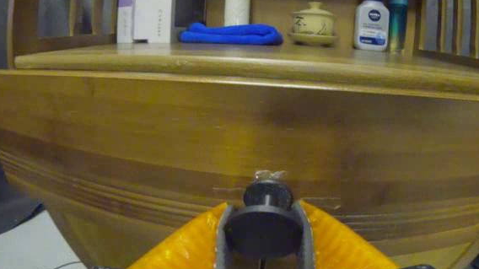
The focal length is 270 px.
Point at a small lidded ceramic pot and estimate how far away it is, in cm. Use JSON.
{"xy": [313, 24], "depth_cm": 42.0}
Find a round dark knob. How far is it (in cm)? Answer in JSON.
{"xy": [265, 223], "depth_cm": 10.5}
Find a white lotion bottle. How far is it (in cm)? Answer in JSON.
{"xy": [370, 19], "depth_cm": 45.2}
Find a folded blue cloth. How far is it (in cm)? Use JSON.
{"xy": [232, 34], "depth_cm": 36.7}
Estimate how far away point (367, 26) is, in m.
0.46
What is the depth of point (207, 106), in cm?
14.0
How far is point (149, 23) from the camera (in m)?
0.36
